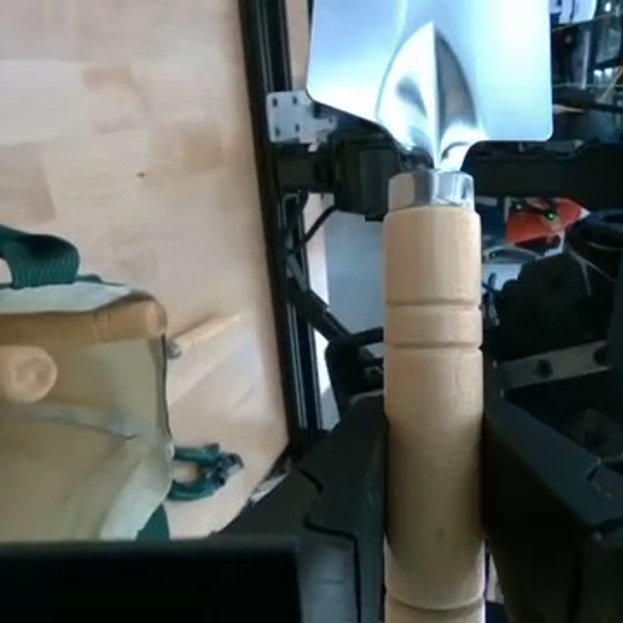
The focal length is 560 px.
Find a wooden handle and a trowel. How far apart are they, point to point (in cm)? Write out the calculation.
Wooden handle: at (431, 232), depth ≈ 9.6 cm
Trowel: at (428, 66), depth ≈ 9.4 cm
Offset in the image plane ≈ 2.8 cm
Depth offset = 9.6 - 9.4 = 0.2 cm
Distance = √(offset in the image plane² + depth offset²) = √(2.8² + 0.2²) = 2.8 cm
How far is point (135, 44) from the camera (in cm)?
42.5
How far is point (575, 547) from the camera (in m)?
0.059
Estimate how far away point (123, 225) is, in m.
0.430
